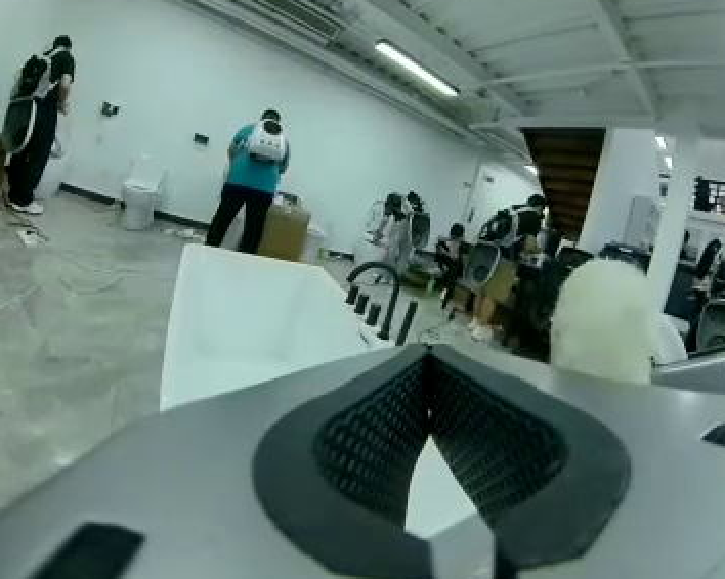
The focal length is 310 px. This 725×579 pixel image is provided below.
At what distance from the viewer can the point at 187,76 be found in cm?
279.0

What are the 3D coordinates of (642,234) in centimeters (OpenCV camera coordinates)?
(387.1, -53.5, 325.4)

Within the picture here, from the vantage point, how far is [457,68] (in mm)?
2779

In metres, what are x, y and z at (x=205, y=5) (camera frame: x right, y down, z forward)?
(-1.932, -2.921, 2.394)

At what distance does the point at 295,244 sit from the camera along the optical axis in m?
3.336

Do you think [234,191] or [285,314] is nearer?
[285,314]

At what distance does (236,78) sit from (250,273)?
2892 millimetres

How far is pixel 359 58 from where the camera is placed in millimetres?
3388

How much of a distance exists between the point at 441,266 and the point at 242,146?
2.876m

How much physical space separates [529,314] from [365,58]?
12.478 feet

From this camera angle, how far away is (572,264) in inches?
85.97

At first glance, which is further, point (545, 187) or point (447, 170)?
point (447, 170)

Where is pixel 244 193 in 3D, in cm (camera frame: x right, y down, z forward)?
(-108.2, -81.4, 268.3)

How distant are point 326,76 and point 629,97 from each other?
372.7 centimetres

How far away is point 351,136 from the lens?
12.838 ft

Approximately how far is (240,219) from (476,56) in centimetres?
306.7

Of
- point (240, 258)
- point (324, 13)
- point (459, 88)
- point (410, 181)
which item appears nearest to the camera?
point (240, 258)

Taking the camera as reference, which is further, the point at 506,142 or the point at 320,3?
the point at 506,142

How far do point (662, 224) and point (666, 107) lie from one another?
122.1cm

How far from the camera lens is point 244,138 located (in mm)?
2542

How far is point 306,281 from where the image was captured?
168.9 cm

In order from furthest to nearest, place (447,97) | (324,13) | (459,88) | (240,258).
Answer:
(447,97) > (459,88) > (324,13) > (240,258)

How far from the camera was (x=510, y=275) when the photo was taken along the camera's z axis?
2641 mm
